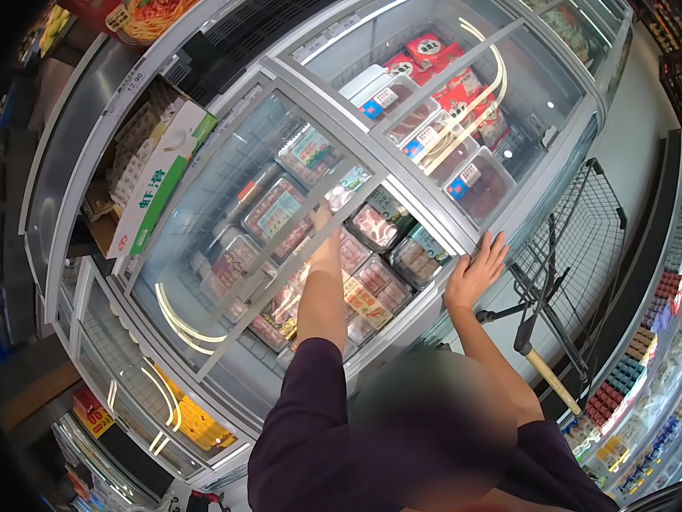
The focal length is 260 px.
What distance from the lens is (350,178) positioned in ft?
2.29

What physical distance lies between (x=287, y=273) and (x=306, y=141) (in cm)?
43.5

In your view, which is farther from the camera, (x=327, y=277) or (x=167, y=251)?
(x=167, y=251)

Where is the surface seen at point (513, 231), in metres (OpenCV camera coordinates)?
(0.373, -0.054, 0.476)

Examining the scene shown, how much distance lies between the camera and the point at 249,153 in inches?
27.23

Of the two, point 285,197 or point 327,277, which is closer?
point 327,277

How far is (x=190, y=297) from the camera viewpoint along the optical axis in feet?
2.48

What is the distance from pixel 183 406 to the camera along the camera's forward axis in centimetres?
84.3

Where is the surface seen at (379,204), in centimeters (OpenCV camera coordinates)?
(11.0, -15.0, 74.0)

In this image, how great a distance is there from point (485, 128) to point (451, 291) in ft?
2.28

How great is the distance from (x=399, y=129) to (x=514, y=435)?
30.63 inches

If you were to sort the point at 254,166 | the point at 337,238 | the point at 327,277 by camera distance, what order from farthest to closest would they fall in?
the point at 254,166 > the point at 337,238 > the point at 327,277

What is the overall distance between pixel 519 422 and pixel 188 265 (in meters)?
0.96

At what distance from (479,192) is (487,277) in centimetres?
35.1

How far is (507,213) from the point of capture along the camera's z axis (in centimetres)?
46.9

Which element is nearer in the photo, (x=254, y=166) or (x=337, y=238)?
(x=337, y=238)

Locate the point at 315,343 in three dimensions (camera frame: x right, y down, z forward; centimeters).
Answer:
(-3.7, 12.4, 35.5)

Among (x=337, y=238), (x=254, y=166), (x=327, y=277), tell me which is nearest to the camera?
(x=327, y=277)

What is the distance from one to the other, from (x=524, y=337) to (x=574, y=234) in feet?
2.82

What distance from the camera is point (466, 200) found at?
692 millimetres

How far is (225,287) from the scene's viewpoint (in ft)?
2.50

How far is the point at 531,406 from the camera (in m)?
0.25

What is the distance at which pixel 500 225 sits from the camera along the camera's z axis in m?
0.47
